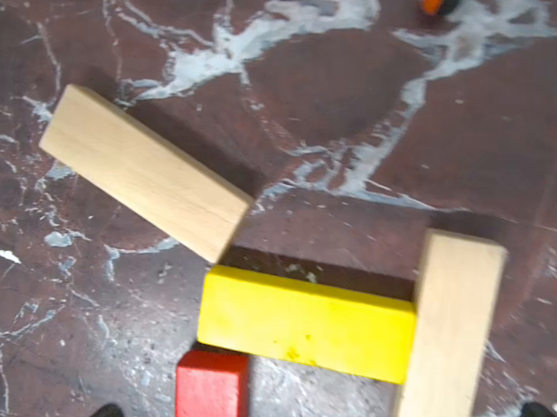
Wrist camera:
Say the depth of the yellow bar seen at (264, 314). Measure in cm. Around 16.9 centimeters.
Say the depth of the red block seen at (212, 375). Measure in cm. Around 17.3 centimeters.
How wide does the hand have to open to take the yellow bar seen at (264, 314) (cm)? Around 3.2 centimeters.
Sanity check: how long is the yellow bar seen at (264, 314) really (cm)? Around 9.0 centimeters.
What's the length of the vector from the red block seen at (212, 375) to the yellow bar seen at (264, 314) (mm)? Around 35 millimeters.
